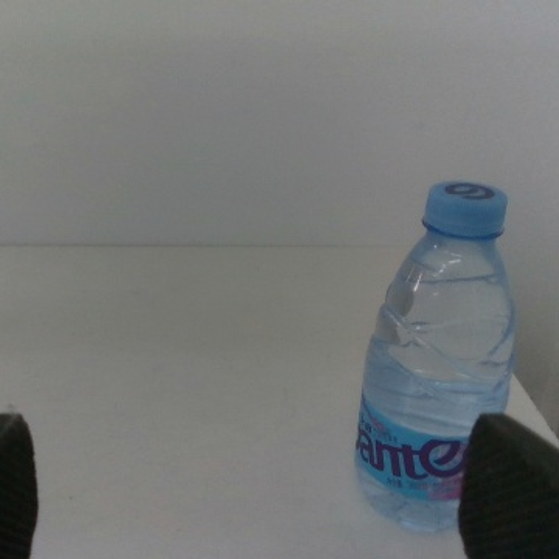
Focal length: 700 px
Prompt: How far away from the fingertips is the blue cap in cm? Answer in JSON.
Response: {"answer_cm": 19.0}

Prompt: Gripper needs to go left or right to reach the bottle? Answer in JSON.
Response: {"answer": "right"}

Prompt: how far till the fingertips are even with the bottle
Use cm. Answer in JSON.
Response: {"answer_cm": 16.7}

